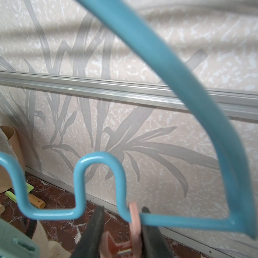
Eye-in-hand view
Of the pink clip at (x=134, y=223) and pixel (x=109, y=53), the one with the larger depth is pixel (x=109, y=53).
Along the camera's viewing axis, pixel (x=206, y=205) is 37 cm out.
